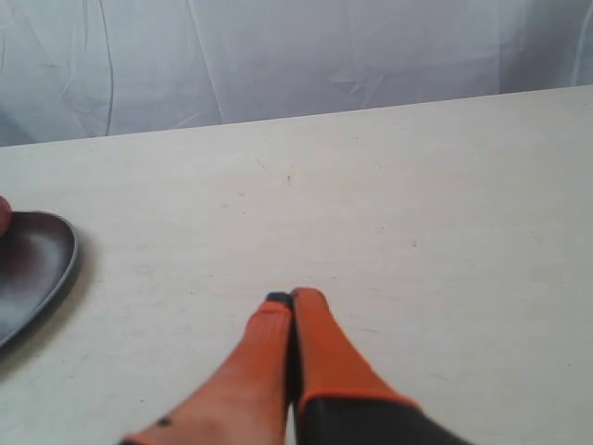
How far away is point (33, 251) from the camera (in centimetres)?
48.4

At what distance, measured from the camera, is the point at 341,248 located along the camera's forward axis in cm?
42.0

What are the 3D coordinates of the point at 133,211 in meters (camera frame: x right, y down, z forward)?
(-0.188, 0.008, 0.534)

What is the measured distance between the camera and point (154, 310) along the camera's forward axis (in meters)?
0.390

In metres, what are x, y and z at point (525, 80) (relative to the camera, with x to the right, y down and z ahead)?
(0.372, -0.201, 0.744)

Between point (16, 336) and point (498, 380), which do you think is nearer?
point (498, 380)

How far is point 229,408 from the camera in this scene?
0.067 meters

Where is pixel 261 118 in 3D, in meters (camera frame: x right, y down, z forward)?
(-0.063, -0.162, 0.855)

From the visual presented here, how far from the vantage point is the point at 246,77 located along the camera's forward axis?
0.812 meters

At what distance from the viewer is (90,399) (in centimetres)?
32.3

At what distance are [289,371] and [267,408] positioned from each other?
0.093 feet

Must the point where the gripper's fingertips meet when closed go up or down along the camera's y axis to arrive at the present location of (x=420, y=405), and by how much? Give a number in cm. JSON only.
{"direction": "down", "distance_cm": 9.2}

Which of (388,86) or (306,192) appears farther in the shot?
(388,86)

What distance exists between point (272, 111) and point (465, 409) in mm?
654

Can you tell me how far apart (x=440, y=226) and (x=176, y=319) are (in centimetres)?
25.0

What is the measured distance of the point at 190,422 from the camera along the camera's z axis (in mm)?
63

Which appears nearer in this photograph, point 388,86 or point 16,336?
point 16,336

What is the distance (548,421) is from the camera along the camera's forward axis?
0.265m

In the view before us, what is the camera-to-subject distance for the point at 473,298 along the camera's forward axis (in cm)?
34.8

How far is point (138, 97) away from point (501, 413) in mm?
790

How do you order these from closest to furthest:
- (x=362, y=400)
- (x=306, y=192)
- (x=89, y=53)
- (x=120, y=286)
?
(x=362, y=400) < (x=120, y=286) < (x=306, y=192) < (x=89, y=53)

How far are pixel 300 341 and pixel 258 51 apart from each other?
75.1 centimetres

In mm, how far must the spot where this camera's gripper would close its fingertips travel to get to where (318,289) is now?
264

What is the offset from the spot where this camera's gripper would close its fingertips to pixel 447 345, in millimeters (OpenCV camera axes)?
(105, 65, 198)

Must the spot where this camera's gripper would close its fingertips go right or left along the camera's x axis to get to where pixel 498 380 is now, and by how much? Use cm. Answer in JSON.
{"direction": "right", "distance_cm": 12.9}

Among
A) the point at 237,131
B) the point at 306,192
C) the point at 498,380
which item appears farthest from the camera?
the point at 237,131

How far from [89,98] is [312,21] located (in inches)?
17.66
